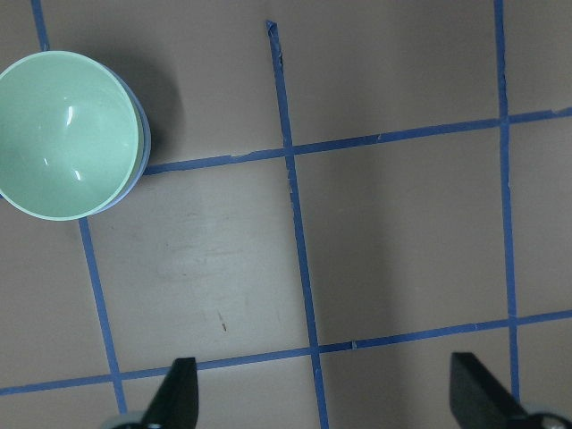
Query: What is the distance between the camera and the spot at (357, 130)? Report lengths in inches.
Result: About 18.0 inches.
Query: Find the depth of the green bowl at (62, 135). Report lengths in inches.
Result: About 17.2 inches.
Query: How far back from the lens is the spot at (239, 185)? Report lengths in inches.
Result: About 18.3 inches.
